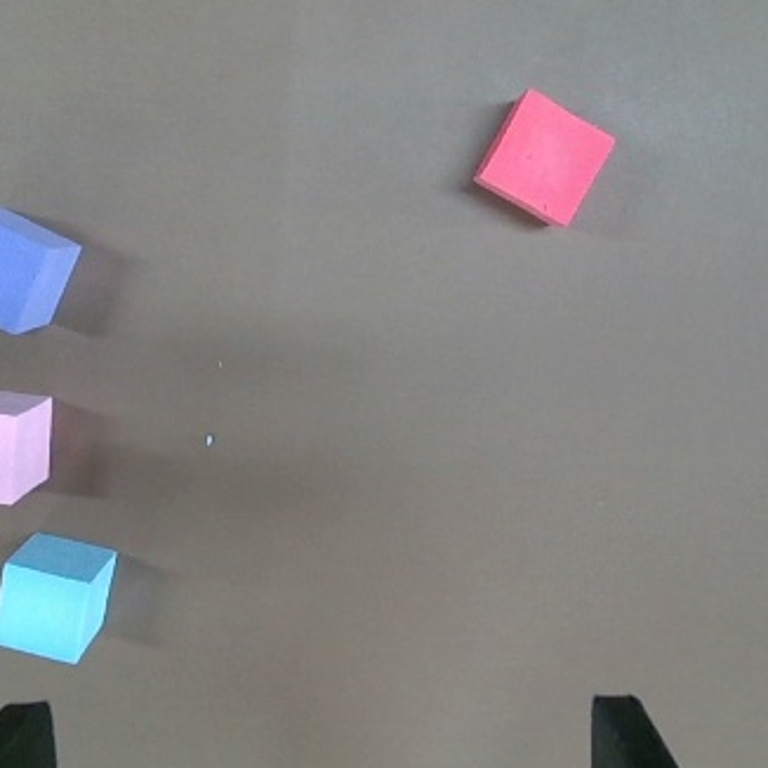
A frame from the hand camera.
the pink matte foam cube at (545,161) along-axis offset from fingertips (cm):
39.6
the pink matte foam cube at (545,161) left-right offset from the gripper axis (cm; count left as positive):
-11.0
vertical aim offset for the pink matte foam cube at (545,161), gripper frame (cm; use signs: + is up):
14.6
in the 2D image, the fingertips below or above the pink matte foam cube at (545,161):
below
